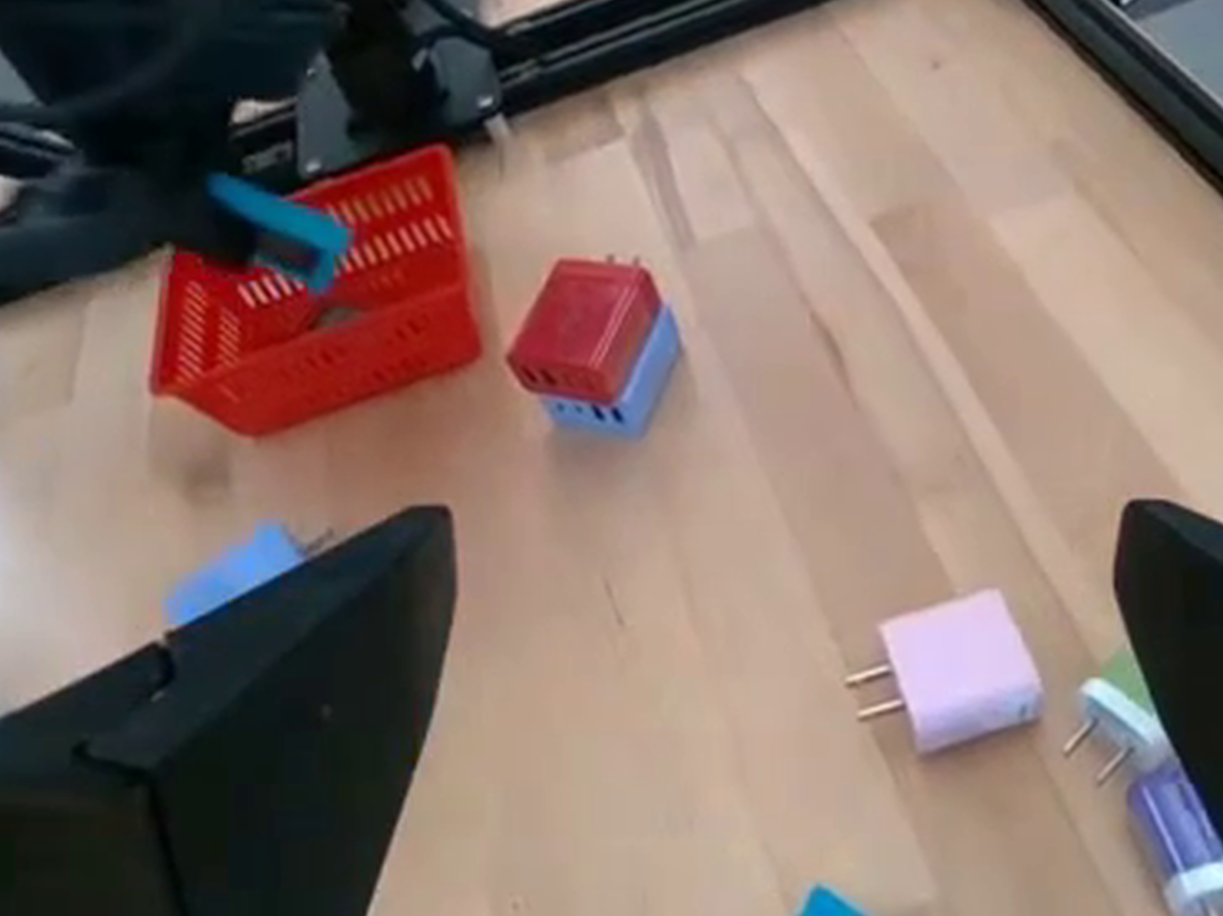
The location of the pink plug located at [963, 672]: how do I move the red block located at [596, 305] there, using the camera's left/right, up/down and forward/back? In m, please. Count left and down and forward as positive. -0.129, +0.125, -0.105
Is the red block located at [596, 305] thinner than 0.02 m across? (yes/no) No
